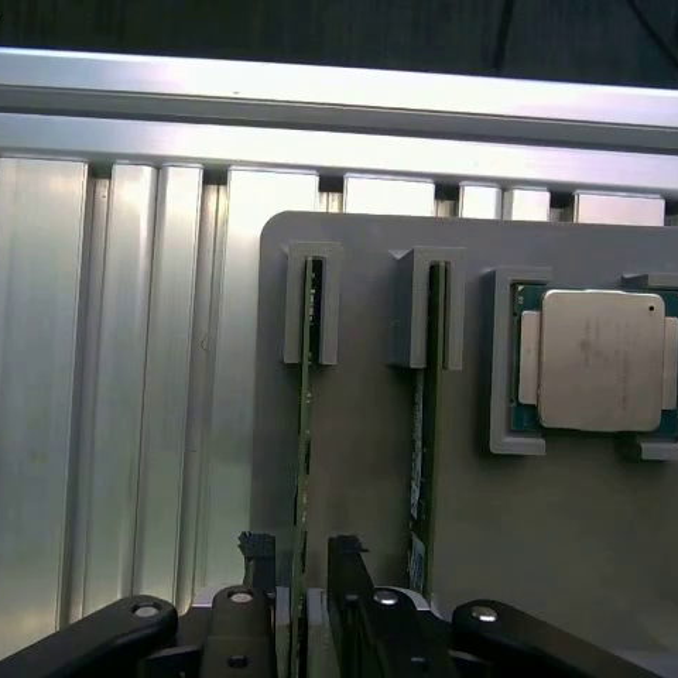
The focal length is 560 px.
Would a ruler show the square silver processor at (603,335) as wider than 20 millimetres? Yes
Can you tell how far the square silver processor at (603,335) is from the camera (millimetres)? About 168 millimetres
